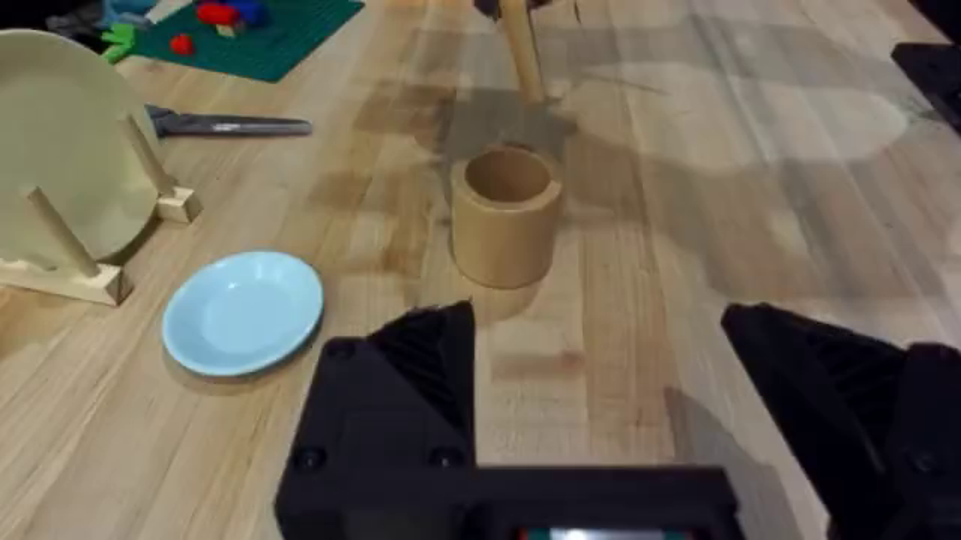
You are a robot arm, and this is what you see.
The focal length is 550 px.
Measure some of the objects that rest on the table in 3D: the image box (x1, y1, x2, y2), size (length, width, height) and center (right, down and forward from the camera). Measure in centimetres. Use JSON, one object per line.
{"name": "wooden cup", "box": [452, 146, 563, 290], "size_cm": [5.6, 5.5, 5.6], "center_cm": [1.1, -2.7, 29.9]}

